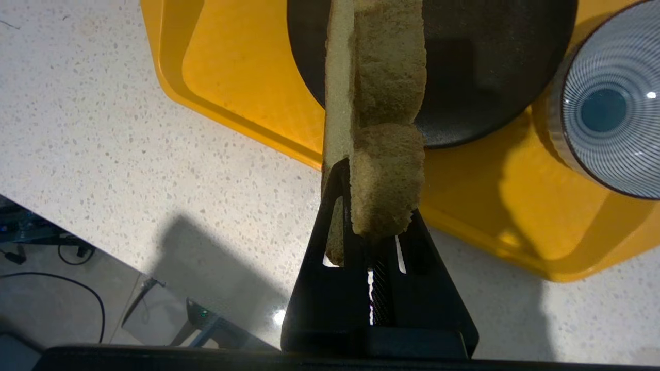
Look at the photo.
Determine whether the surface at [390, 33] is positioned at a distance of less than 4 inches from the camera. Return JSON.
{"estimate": true}
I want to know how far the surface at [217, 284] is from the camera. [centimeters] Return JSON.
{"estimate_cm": 30.8}
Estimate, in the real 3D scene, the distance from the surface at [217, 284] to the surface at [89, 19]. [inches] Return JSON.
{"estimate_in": 10.3}
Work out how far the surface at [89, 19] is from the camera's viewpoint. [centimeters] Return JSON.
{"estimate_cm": 29.2}
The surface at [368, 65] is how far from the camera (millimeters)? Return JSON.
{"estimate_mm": 75}
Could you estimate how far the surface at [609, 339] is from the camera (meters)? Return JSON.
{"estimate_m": 0.275}
